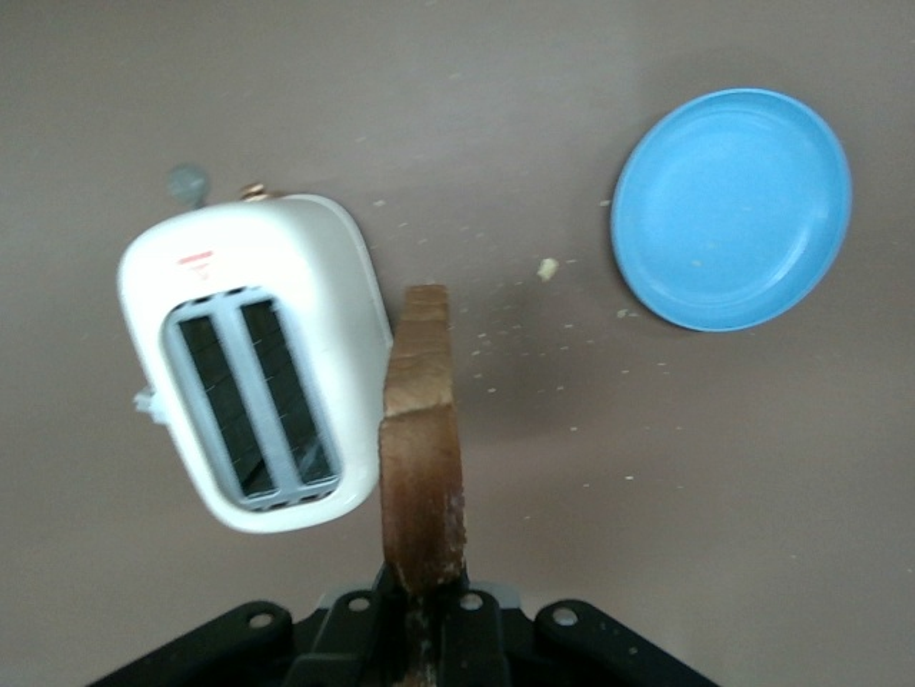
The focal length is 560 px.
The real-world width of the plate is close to 200 millimeters.
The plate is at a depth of 474 millimeters.
